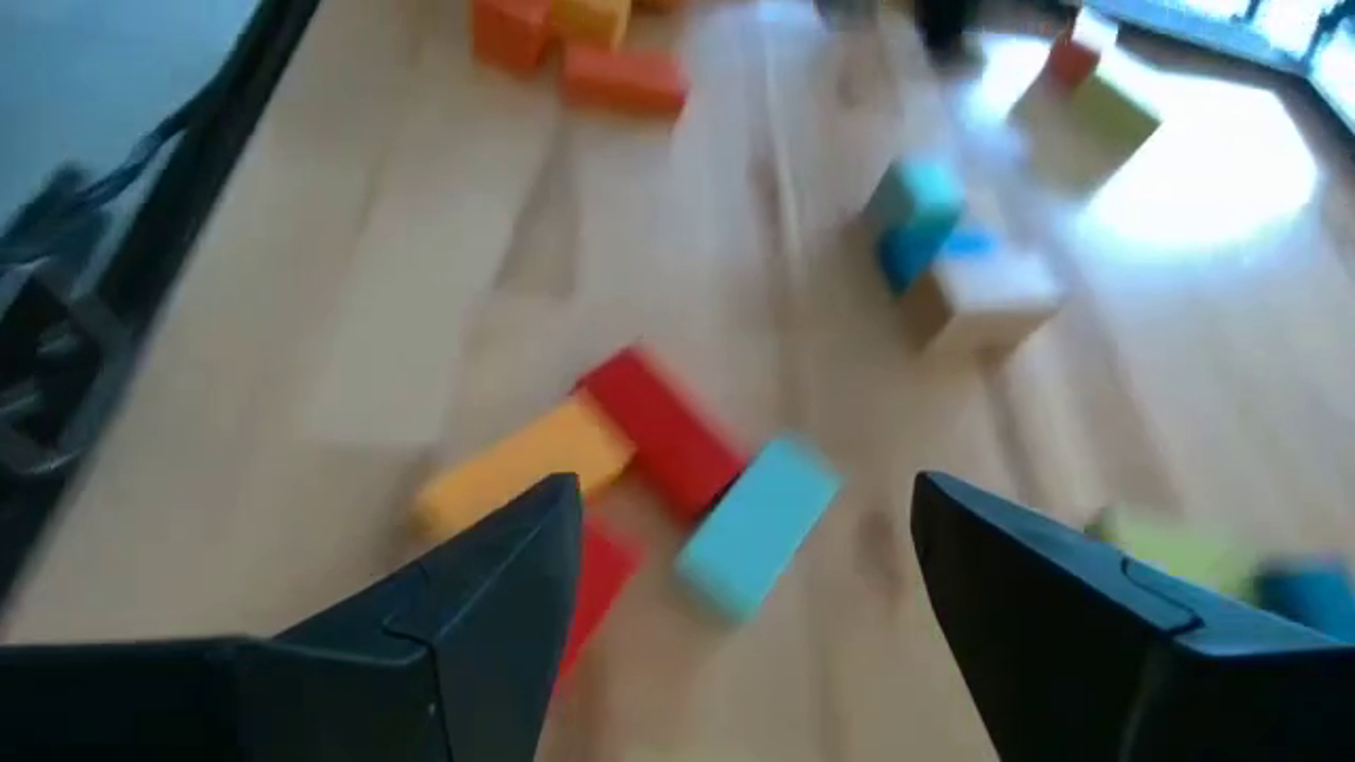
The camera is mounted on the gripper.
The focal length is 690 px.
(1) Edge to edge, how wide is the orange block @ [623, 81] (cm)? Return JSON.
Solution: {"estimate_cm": 2.8}
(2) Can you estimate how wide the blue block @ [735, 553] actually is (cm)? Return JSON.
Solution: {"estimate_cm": 2.8}
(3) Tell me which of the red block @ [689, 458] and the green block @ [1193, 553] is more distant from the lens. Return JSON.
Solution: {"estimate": "green block"}
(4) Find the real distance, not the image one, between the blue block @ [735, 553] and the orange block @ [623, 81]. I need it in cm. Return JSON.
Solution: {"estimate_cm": 22.9}
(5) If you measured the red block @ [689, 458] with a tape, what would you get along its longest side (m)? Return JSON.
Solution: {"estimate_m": 0.059}
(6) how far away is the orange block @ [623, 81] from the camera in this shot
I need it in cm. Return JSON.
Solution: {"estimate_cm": 32.6}
